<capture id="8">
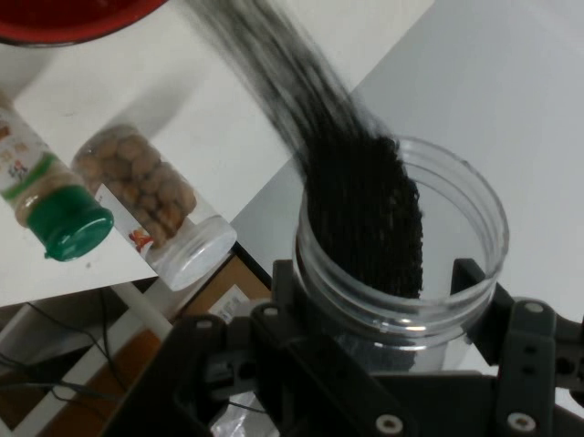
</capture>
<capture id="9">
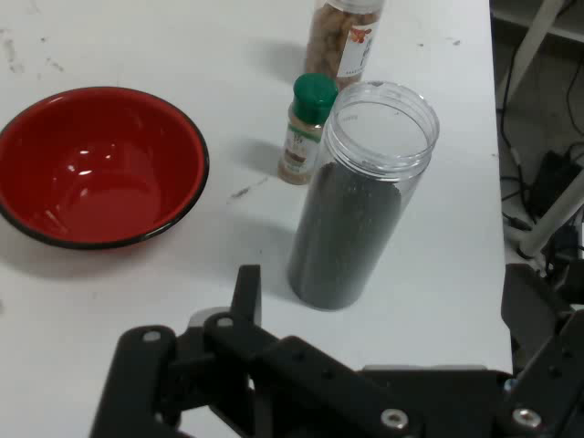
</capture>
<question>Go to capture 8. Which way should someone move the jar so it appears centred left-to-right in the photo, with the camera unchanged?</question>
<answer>Right</answer>
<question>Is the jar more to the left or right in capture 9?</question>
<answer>Right</answer>
